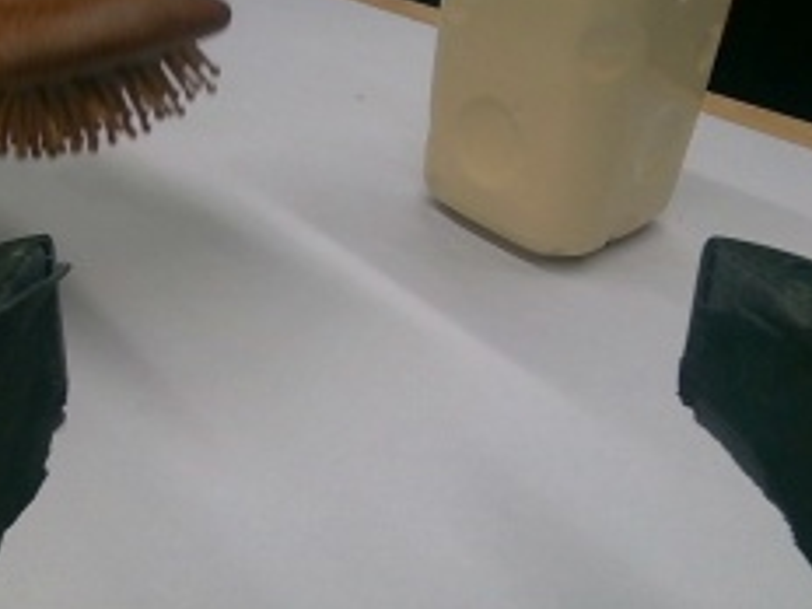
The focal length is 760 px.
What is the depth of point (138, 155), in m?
0.36
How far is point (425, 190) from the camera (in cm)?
33.9
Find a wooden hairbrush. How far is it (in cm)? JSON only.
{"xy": [26, 68], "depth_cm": 18.6}
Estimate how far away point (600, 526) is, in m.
0.18
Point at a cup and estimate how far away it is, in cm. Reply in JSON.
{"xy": [582, 1], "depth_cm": 23.5}
